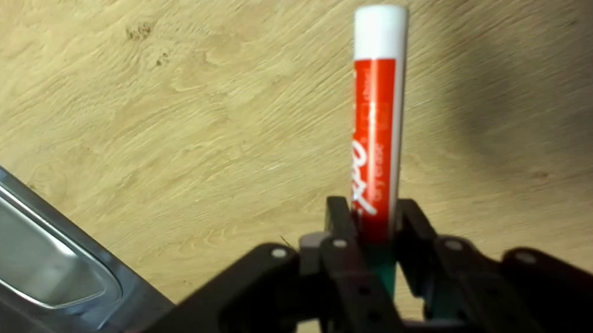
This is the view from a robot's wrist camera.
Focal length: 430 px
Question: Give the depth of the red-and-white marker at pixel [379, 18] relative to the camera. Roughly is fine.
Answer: 5 inches

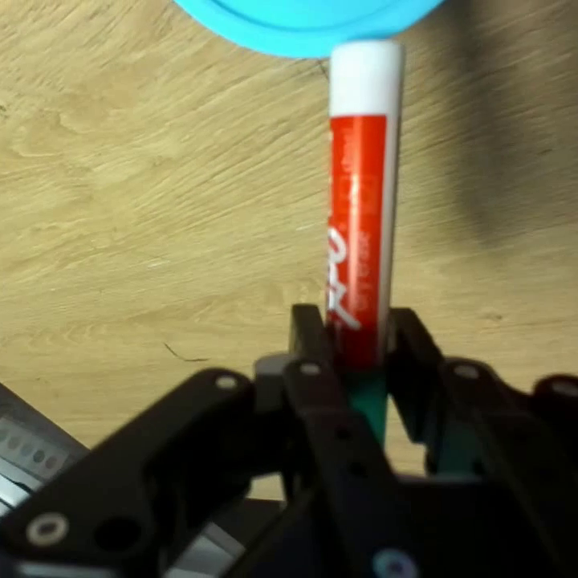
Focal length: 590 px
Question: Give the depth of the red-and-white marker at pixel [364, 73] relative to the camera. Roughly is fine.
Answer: 5 inches

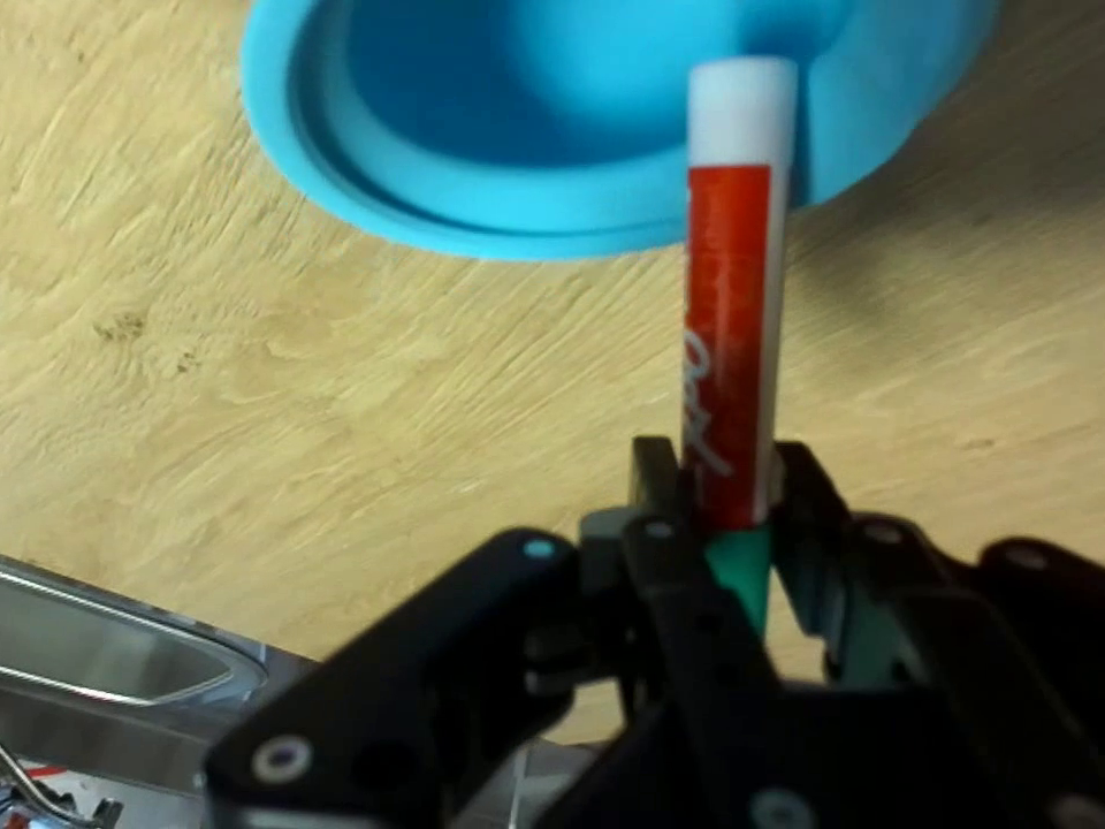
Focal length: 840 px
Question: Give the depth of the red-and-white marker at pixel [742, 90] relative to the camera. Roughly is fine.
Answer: 5 inches

